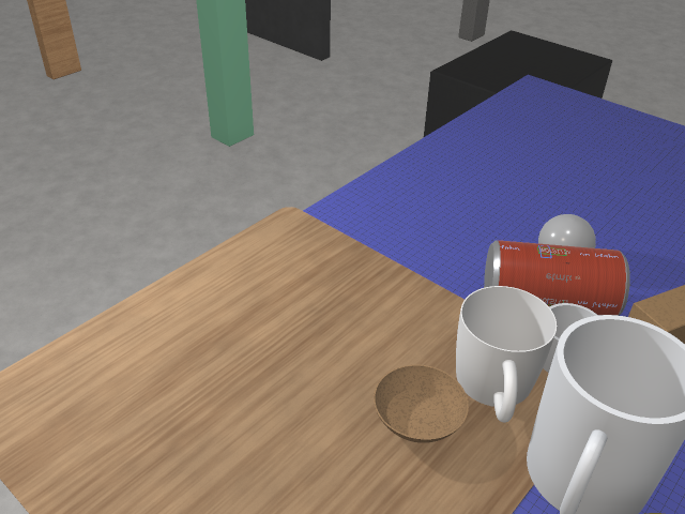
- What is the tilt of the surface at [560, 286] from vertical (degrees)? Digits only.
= 29
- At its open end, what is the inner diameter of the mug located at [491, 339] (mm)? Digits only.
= 74
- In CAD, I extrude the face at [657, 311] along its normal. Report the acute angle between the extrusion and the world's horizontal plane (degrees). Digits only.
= 90
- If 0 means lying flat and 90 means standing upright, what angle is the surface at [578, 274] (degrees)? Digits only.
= 39
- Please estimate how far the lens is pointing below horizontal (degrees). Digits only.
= 39
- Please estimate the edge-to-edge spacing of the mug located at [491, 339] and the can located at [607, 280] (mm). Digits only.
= 31
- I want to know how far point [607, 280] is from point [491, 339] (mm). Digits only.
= 117
